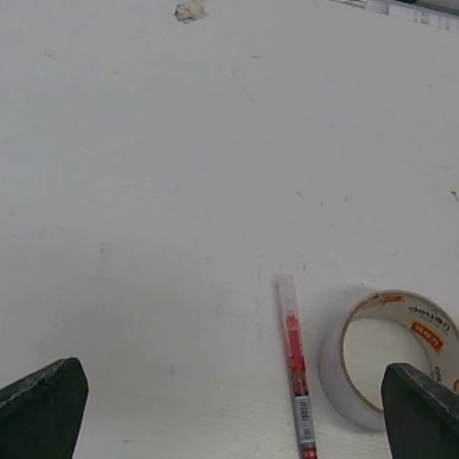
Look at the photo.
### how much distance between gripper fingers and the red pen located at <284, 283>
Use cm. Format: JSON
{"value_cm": 23.5}

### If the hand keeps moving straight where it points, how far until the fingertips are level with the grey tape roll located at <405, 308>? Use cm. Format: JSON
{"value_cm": 15.0}

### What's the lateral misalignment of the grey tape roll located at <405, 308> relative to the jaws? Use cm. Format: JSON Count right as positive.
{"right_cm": 10.6}

